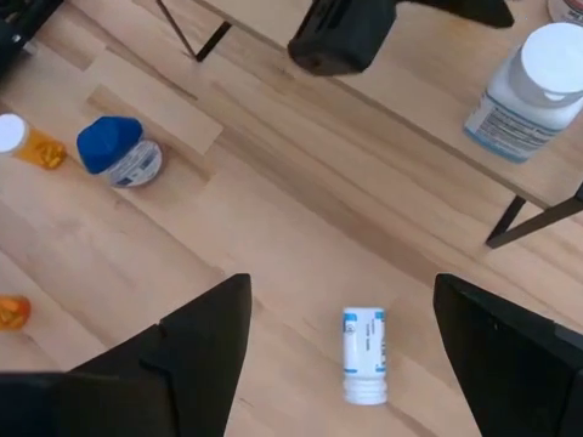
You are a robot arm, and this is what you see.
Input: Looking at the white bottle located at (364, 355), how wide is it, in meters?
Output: 0.04
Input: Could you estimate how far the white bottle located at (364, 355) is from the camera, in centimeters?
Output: 34
